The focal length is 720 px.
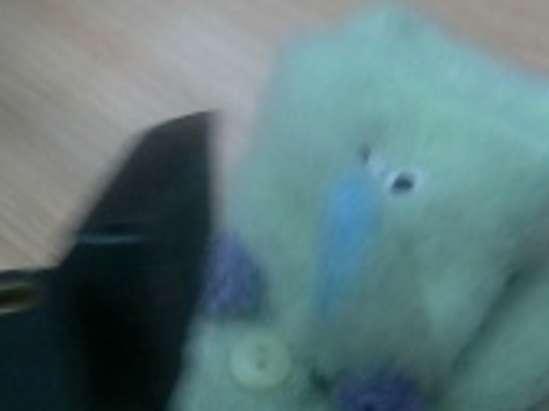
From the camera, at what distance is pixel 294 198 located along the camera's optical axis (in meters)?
0.144

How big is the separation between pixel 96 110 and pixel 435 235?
0.115 meters

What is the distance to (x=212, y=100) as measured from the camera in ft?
0.677

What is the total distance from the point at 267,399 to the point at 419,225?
0.144 ft

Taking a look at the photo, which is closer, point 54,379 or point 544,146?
point 54,379

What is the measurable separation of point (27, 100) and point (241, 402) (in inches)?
4.69

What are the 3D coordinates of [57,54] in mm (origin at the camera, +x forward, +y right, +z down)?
(222, -67, -47)

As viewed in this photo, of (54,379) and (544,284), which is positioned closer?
(54,379)

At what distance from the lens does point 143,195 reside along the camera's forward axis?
0.079m

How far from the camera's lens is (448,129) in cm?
13.6

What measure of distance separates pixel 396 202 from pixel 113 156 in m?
0.094

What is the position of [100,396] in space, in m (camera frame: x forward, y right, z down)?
(0.077, -0.018, 0.019)

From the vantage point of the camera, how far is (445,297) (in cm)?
13.4

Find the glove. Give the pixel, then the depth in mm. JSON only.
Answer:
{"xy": [415, 123], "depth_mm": 138}

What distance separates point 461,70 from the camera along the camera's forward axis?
0.473ft

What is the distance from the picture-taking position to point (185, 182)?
8.6 cm

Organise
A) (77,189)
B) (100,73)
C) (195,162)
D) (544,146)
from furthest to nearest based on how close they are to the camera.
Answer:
(100,73), (77,189), (544,146), (195,162)

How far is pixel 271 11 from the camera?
8.79 inches
